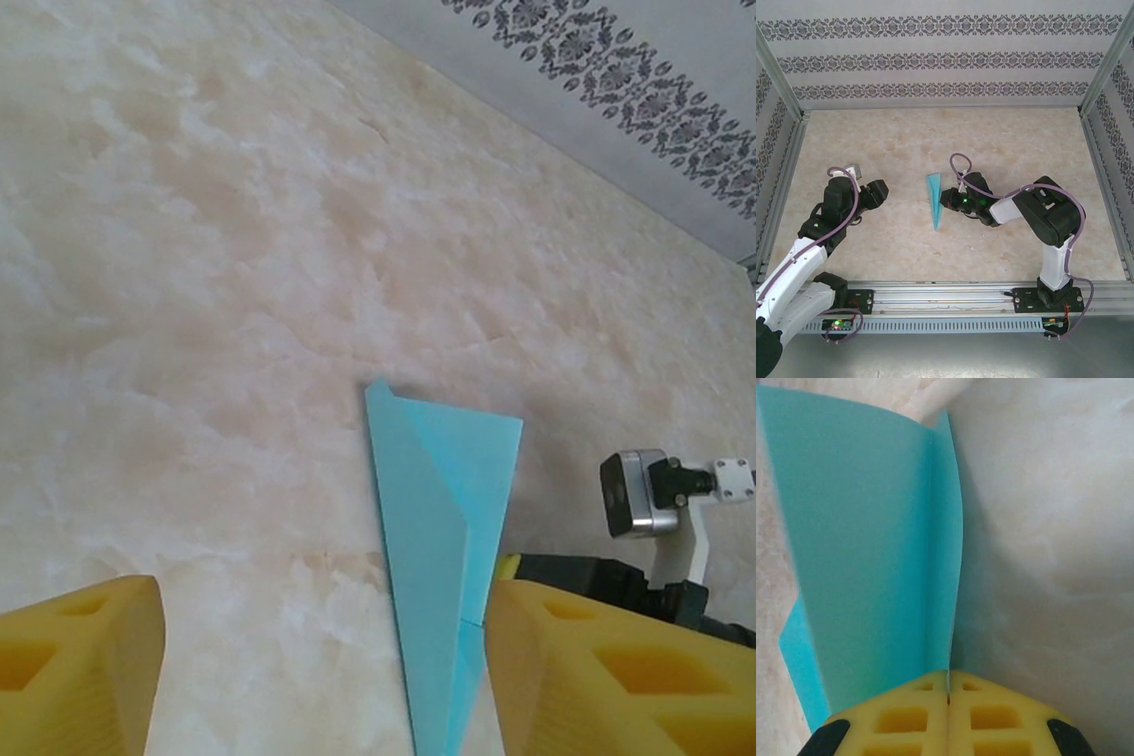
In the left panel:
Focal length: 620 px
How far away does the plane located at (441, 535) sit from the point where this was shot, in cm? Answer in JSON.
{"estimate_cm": 29.1}
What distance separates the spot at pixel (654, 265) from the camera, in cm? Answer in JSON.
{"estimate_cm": 66.2}
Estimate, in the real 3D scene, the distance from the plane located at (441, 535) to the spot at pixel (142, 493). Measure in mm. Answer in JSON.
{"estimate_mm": 136}
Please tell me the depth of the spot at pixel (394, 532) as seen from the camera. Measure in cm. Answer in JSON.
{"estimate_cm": 31.0}
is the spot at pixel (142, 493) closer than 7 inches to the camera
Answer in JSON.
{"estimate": false}
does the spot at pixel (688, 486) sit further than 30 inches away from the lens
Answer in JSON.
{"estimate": false}
